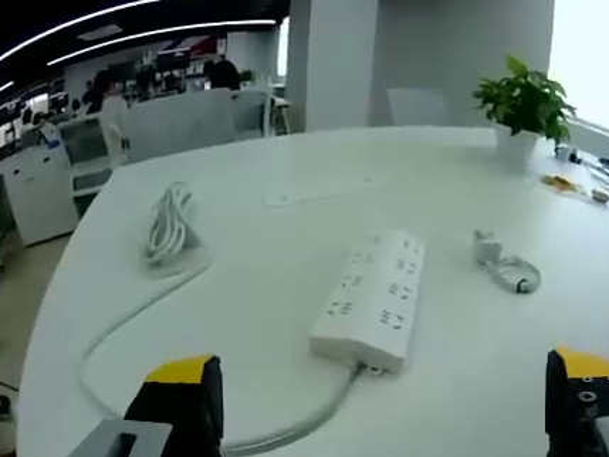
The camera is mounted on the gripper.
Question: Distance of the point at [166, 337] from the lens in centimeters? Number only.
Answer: 29.8

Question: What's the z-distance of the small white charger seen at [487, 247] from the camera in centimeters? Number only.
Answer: 36.0

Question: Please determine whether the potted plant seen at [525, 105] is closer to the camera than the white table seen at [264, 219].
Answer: no

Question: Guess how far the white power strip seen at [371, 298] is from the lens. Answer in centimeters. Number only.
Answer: 29.3

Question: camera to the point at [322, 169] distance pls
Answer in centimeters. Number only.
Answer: 74.8

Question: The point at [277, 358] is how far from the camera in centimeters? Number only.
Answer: 27.4

